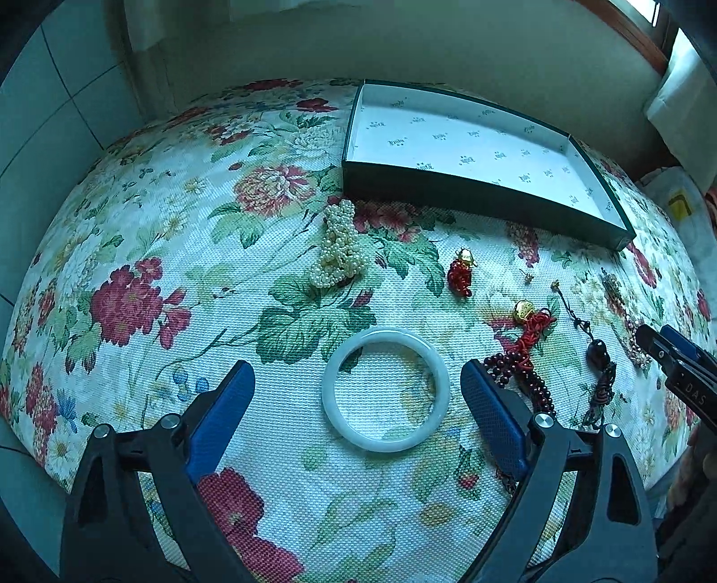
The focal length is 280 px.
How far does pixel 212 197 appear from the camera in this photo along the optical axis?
0.697 ft

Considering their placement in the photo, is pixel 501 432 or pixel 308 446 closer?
pixel 501 432

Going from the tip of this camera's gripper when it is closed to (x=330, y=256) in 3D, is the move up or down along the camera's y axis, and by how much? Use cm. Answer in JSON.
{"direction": "up", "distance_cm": 5.6}

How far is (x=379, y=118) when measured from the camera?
0.937 ft

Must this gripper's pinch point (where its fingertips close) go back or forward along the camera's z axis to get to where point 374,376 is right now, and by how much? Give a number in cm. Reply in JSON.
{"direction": "forward", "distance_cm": 1.9}

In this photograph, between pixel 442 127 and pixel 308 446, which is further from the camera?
pixel 442 127

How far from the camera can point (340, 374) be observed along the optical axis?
14.9 centimetres

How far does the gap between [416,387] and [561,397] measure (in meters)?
0.11

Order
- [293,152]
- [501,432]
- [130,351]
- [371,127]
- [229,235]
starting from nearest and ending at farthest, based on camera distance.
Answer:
[501,432] < [130,351] < [229,235] < [293,152] < [371,127]

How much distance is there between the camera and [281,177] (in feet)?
0.73

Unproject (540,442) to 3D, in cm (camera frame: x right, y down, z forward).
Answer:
(5.6, 4.7, 6.2)

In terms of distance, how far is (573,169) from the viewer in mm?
288

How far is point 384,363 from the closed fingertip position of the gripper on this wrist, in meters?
0.03

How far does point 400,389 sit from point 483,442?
0.06m

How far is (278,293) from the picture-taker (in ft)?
0.56

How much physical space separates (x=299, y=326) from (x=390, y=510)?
0.12 meters

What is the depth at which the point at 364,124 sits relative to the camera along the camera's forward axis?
0.28 meters

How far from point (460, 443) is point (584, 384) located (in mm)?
113

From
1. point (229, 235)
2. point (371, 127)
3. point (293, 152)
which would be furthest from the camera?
point (371, 127)

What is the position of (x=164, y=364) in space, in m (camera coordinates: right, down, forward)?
(-0.125, 0.048, 0.141)

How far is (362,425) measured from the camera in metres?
0.14

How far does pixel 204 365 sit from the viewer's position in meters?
0.14

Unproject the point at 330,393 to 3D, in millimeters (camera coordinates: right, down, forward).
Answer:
(-14, 54, 135)

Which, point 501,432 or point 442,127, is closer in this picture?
point 501,432

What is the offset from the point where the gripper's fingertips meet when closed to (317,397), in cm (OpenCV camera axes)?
(-2.2, 2.4, 1.1)

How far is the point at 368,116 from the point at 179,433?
34.6cm

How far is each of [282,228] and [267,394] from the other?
11.8 cm
